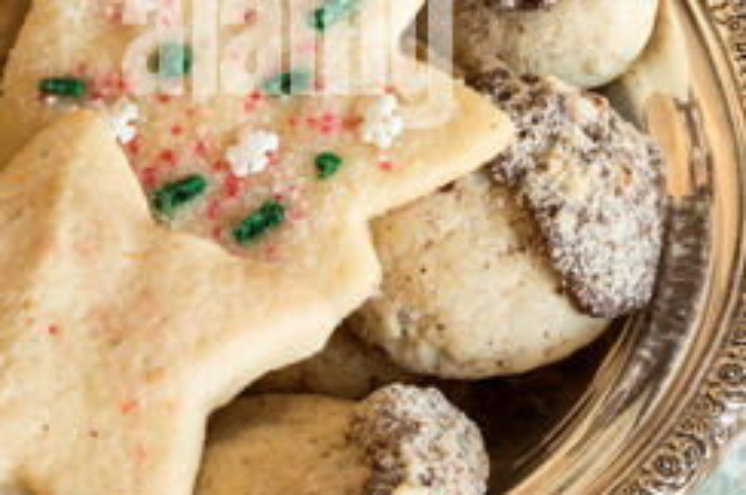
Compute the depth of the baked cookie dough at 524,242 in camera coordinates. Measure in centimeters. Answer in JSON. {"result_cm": 35.4}
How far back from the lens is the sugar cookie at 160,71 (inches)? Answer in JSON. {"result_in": 13.9}
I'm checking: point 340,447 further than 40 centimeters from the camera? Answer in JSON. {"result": false}
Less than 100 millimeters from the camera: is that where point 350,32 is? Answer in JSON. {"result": false}
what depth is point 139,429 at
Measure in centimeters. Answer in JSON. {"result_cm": 32.5}
